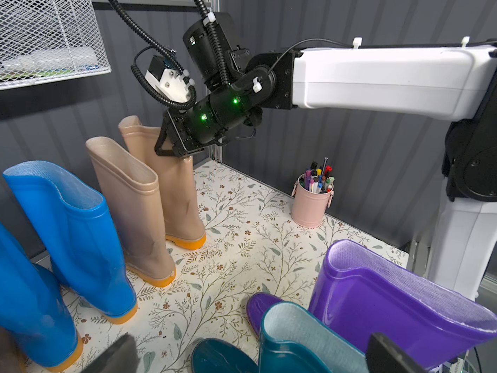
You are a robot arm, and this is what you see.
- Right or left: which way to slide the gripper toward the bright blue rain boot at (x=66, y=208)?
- The answer is left.
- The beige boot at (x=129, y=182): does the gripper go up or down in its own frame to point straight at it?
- For pointing at the beige boot at (x=129, y=182), the required vertical shift in the gripper's frame is down.
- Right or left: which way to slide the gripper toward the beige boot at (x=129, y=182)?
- The answer is left.
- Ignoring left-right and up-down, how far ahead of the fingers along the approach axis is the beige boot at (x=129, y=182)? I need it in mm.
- I'd say 254 mm.
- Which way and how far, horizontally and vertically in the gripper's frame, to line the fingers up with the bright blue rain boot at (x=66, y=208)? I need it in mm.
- It's 229 mm left and 43 mm down in the gripper's frame.
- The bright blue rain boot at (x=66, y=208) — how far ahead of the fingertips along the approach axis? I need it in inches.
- 7.9 in ahead.
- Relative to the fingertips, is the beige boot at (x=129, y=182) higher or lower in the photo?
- In the photo, the beige boot at (x=129, y=182) appears higher than the fingertips.
